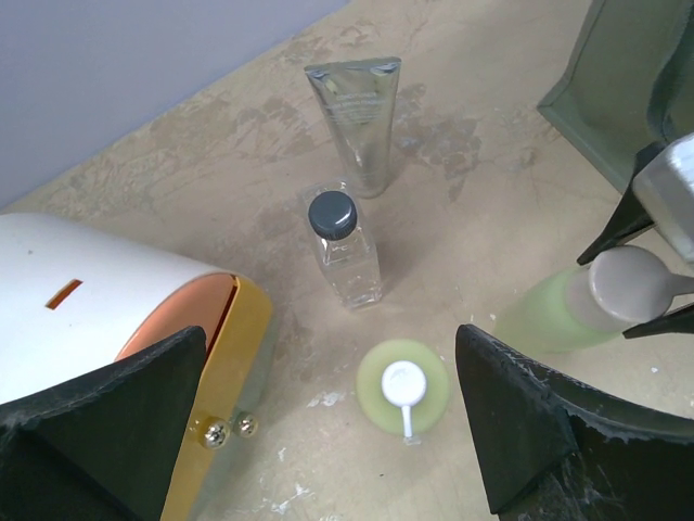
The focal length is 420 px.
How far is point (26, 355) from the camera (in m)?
0.224
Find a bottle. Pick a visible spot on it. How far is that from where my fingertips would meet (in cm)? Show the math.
Where the fingertips would meet: at (329, 335), depth ~ 14.8 cm
Bottle: at (343, 244), depth ~ 31.9 cm
Ahead = object depth - fingertip depth = 31.9 - 14.8 = 17.1 cm
Right of the fingertips ~ 0.1 cm
Down from the fingertips ~ -3.9 cm
Straight-line distance = sqrt(ahead**2 + right**2 + down**2) = sqrt(17.1**2 + 0.1**2 + (-3.9)**2) = 17.5 cm
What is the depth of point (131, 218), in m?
0.533
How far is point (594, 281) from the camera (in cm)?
25.3
